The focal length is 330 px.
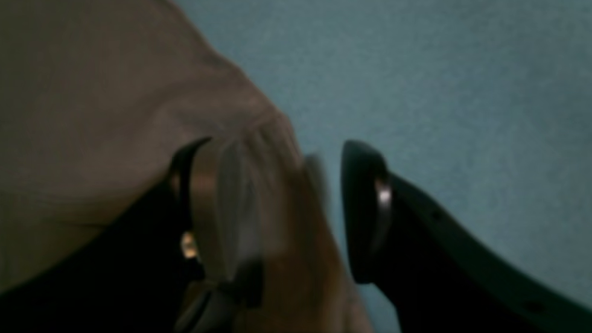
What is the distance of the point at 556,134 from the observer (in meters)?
0.118

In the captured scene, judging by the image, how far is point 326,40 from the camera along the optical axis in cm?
13.2

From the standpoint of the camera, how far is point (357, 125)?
0.430 ft

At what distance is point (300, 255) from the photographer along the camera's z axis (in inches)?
4.84

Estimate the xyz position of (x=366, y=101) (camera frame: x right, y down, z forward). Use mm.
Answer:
(27, -25, 130)

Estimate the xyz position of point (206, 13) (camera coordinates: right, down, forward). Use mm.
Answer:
(-37, -64, 140)

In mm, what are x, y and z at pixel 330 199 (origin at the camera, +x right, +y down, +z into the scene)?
(13, 12, 123)

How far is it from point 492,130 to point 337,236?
2.69 inches

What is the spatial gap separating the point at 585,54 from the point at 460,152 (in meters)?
0.051

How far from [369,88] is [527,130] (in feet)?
0.189

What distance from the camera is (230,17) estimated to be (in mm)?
138

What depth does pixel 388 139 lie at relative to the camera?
0.129m

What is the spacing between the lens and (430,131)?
0.126 m

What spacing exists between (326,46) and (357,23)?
0.014 metres

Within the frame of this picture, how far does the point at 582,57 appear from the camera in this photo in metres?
0.115

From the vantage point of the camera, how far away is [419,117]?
0.127 m

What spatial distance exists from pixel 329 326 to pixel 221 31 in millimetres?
125

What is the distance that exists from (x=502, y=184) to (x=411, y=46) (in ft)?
0.200
